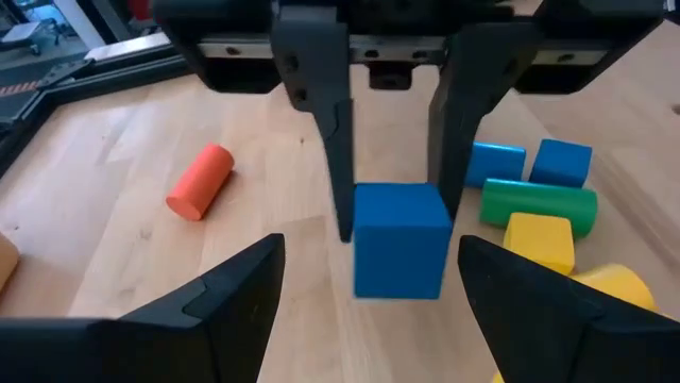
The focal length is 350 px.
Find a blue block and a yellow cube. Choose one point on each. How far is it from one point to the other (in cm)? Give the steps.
Blue block: pixel (402, 221), depth ≈ 10.4 cm
Yellow cube: pixel (539, 239), depth ≈ 18.2 cm
Offset across the image ≈ 8.8 cm
Depth offset = 18.2 - 10.4 = 7.8 cm
Straight-line distance = √(offset across the image² + depth offset²) = √(8.8² + 7.8²) = 11.8 cm
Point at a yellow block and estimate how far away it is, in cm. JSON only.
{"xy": [612, 280], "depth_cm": 16.4}
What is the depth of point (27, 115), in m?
0.41
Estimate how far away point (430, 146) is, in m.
0.14
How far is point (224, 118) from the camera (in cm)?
36.6
